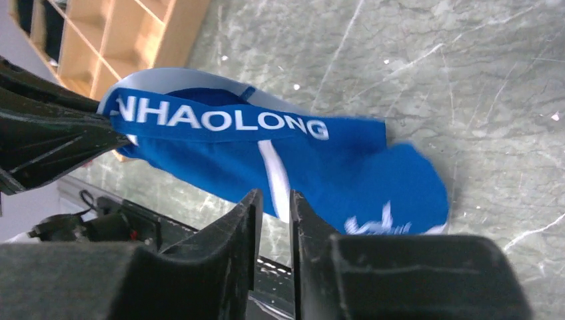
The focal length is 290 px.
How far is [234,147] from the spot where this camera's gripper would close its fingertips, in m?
0.055

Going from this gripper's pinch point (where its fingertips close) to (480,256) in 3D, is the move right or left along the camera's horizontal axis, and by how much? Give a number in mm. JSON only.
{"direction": "right", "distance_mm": 28}

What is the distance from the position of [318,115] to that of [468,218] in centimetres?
17.2

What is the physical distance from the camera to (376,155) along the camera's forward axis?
0.845 feet

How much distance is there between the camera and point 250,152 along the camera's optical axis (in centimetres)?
18.9

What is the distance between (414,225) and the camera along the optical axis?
0.240 meters

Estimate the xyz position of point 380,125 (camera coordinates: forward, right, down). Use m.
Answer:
(0.264, 0.085, -0.031)

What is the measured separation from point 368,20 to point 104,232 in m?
0.525

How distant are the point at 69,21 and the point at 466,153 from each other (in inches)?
22.74

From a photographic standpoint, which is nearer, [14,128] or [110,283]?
[110,283]

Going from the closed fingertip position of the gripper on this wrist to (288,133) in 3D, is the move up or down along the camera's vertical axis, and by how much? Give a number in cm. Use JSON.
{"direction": "up", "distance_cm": 3.6}

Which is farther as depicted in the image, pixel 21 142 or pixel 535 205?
pixel 535 205

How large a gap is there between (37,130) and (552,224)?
1.203 ft

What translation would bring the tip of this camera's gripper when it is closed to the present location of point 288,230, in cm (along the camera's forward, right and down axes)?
(21.1, 0.6, 7.0)

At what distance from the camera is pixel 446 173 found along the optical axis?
25.6cm

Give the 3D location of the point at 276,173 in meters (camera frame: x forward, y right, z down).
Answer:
(0.184, -0.007, 0.009)

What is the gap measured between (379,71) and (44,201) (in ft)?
2.628

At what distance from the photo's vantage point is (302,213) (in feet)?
0.351

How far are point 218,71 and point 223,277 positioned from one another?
1.118 feet

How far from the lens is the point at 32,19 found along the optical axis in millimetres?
514

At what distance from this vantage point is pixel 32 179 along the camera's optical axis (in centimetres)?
18.7

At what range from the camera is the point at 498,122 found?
0.231 m

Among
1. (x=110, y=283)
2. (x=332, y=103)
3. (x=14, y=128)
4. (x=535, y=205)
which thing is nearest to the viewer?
(x=110, y=283)

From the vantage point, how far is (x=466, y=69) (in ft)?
0.774

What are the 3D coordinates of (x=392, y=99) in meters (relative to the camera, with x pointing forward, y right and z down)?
(0.270, 0.098, -0.055)

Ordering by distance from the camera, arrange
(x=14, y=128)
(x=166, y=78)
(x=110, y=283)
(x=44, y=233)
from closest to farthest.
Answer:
1. (x=110, y=283)
2. (x=14, y=128)
3. (x=166, y=78)
4. (x=44, y=233)

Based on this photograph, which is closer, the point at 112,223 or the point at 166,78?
the point at 166,78
